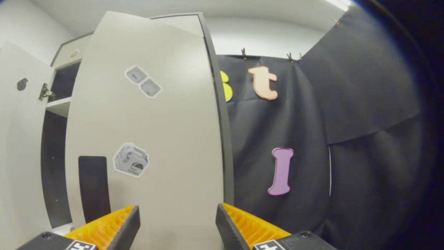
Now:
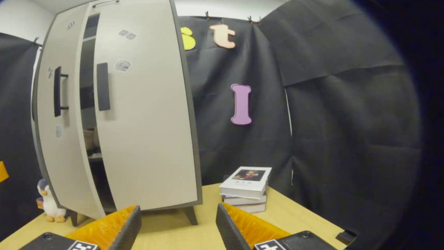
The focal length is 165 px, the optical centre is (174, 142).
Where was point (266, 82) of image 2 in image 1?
[309, 142]
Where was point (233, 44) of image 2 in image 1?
[275, 94]
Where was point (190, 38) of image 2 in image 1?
[227, 87]
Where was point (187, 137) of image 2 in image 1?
out of view
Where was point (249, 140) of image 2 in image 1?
[284, 208]
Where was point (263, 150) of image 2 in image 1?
[298, 218]
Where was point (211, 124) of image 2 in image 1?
[245, 196]
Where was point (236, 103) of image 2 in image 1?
[276, 171]
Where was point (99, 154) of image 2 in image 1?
out of view
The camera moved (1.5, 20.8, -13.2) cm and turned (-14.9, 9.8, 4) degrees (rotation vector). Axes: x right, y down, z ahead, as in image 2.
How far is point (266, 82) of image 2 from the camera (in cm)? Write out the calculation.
Match in image 1: (309, 142)
Lens distortion: too large to triangulate
Depth by eye ~ 91.9 cm
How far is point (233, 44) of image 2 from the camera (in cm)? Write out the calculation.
Match in image 1: (275, 94)
Lens distortion: too large to triangulate
Depth by eye ~ 90.8 cm
